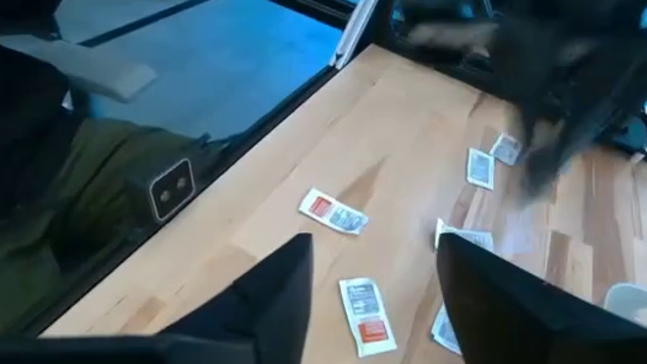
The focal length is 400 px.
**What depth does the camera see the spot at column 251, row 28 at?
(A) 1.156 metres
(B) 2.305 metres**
B

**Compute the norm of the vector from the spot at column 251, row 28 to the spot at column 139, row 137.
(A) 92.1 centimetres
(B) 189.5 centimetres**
B

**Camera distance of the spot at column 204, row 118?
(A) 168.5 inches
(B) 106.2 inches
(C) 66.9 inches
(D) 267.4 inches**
C

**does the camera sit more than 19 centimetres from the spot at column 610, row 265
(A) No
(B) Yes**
B

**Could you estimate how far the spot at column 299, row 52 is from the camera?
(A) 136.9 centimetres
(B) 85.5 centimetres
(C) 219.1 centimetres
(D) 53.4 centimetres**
C

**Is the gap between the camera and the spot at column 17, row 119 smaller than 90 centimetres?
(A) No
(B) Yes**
B

